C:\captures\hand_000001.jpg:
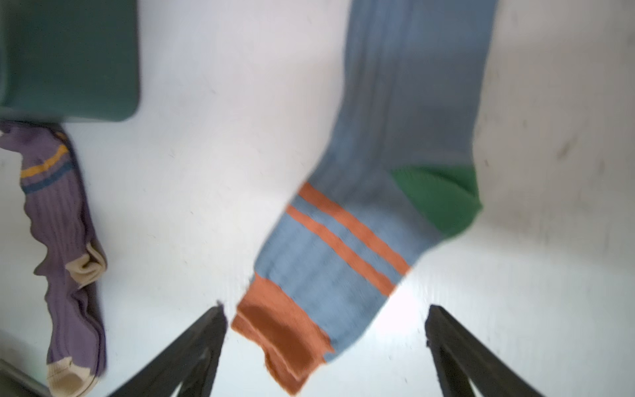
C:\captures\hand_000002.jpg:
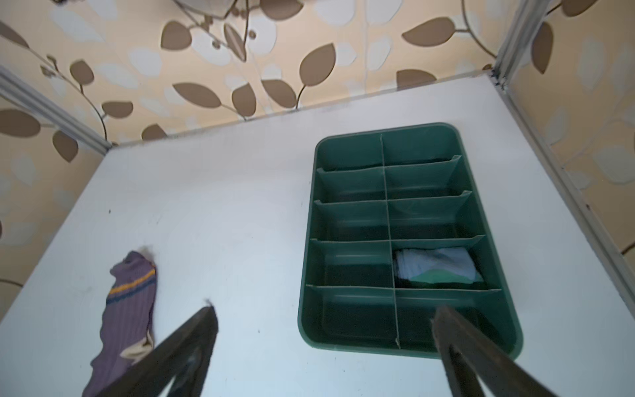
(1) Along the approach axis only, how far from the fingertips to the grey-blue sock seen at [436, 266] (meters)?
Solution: Along where the gripper points, the separation between its tips and the grey-blue sock seen at [436, 266] is 0.152m.
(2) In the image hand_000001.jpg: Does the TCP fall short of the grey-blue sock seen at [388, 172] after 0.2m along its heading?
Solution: No.
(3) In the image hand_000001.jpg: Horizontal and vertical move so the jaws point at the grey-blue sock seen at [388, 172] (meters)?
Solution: To face the grey-blue sock seen at [388, 172] head-on, the hand should translate 0.043m to the right and 0.034m up.
